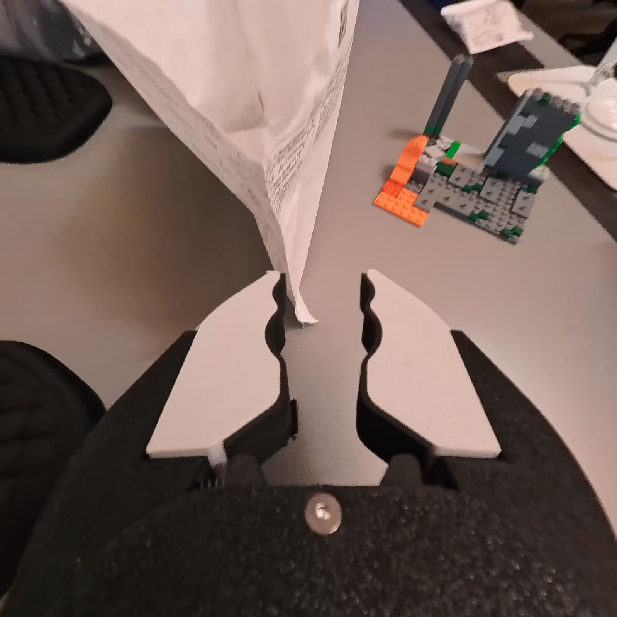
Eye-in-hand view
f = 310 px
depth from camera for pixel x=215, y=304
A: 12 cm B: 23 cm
B

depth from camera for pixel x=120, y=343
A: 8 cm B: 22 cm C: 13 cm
B

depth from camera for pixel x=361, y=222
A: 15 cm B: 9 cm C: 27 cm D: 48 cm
C

